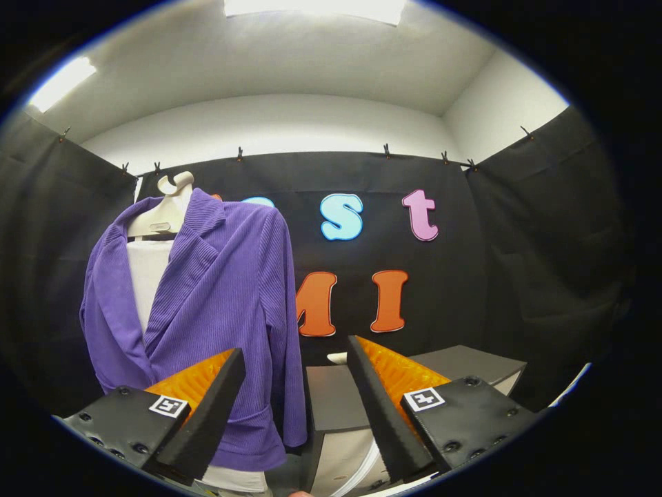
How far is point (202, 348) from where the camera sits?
246 mm

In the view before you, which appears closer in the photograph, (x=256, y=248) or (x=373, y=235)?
(x=256, y=248)

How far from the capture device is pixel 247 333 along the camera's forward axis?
26.5 cm

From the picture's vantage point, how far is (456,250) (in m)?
0.992

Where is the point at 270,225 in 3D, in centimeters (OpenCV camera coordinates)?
(-9.1, -4.1, 33.5)

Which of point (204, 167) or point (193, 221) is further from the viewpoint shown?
point (204, 167)

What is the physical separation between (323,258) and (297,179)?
0.454 metres

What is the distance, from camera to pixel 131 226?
310 millimetres

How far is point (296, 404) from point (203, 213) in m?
0.392

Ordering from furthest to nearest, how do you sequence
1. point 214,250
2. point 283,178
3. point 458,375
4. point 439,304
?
1. point 283,178
2. point 439,304
3. point 458,375
4. point 214,250

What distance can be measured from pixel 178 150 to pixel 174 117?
61.1 centimetres

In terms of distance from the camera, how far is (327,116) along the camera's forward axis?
5.079 feet

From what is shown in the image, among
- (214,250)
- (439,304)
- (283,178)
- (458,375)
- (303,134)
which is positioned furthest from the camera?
(303,134)

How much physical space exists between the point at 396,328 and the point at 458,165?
3.625ft

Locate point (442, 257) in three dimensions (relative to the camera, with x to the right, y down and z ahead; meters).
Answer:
(0.532, 0.041, 0.982)

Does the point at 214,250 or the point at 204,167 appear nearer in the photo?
the point at 214,250

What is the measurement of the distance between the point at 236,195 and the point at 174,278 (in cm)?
82.9

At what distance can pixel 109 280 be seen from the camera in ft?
0.785

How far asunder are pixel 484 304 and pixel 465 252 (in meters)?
0.328

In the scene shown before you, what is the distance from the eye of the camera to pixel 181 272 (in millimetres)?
277

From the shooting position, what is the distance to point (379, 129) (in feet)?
5.205

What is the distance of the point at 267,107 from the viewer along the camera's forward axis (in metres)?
1.497

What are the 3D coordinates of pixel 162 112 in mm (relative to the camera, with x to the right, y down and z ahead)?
(-1591, -1623, 1360)
